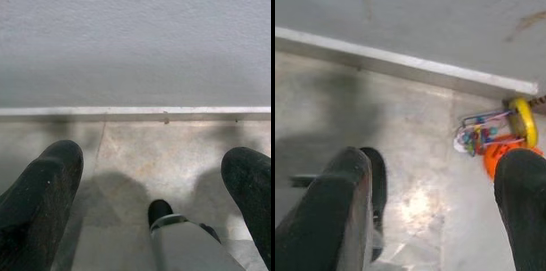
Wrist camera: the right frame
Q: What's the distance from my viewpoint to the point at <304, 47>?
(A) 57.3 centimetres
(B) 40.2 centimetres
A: A
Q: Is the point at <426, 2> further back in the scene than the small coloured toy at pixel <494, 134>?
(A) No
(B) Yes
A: A
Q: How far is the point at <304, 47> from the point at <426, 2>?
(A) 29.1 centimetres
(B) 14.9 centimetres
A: A
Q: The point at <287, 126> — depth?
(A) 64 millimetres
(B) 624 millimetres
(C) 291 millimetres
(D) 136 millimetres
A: B
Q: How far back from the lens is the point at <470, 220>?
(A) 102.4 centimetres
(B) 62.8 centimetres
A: B
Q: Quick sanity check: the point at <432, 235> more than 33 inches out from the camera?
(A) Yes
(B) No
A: B
